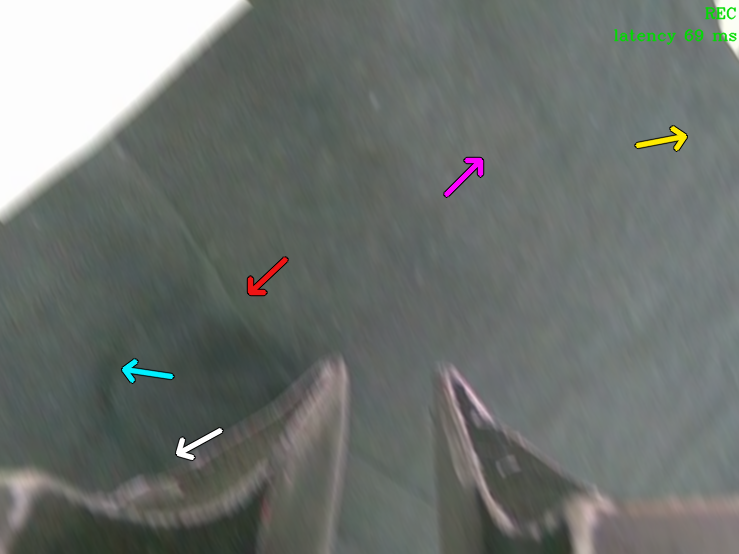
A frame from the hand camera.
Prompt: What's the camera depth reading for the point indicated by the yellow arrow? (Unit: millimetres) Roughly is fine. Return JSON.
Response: {"answer_mm": 301}

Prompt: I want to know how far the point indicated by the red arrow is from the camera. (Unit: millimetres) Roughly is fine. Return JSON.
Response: {"answer_mm": 206}

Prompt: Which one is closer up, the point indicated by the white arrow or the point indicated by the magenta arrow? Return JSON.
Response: {"answer": "point indicated by the white arrow"}

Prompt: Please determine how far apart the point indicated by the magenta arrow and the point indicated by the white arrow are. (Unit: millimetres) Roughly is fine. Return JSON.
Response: {"answer_mm": 152}

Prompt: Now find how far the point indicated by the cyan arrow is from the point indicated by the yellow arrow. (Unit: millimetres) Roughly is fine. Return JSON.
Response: {"answer_mm": 275}

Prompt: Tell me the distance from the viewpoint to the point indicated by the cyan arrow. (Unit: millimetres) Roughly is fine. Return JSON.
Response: {"answer_mm": 191}

